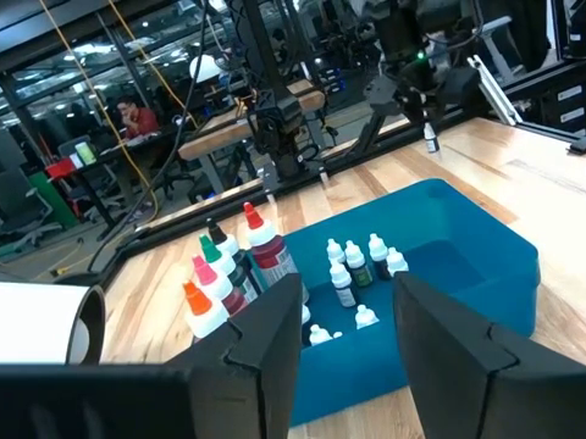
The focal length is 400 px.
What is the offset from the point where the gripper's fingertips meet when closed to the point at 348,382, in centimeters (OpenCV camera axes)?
(2.3, 9.3, 16.3)

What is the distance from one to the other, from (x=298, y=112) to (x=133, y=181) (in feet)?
10.639

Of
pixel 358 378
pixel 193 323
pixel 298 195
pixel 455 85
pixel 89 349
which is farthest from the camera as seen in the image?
pixel 298 195

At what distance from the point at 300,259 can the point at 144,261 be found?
0.400m

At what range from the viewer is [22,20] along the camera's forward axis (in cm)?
300.4

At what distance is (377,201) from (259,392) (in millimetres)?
365

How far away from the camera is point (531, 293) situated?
25.0 centimetres

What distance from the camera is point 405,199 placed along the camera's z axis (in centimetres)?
41.1

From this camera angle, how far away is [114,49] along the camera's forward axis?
333.0 cm

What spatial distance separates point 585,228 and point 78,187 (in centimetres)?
395.1

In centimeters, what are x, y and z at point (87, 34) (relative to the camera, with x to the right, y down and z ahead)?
(-164.7, -148.6, 325.3)

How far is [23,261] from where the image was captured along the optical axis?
350.1 centimetres

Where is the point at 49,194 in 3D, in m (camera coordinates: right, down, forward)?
(-2.181, -0.224, 3.648)

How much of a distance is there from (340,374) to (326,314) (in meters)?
0.124

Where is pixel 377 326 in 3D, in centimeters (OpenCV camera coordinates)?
(5.5, 6.8, 24.9)

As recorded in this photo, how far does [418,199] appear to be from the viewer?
16.22 inches

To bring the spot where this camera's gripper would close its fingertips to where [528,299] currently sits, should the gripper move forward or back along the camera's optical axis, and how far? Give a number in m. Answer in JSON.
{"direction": "forward", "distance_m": 0.143}

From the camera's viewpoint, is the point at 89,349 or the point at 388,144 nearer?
the point at 89,349

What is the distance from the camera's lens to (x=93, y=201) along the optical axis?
3.493 m

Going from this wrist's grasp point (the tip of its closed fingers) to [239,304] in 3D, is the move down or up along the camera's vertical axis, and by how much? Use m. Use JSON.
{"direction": "down", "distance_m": 0.055}

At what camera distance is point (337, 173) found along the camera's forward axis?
0.747 m

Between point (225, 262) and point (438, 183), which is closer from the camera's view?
point (225, 262)

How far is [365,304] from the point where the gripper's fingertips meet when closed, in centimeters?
28.1

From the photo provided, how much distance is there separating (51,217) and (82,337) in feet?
12.759

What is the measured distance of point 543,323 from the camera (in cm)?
27.9

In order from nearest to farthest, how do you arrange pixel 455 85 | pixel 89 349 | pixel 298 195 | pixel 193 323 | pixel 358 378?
pixel 358 378 < pixel 193 323 < pixel 89 349 < pixel 455 85 < pixel 298 195

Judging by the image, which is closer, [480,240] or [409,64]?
[480,240]
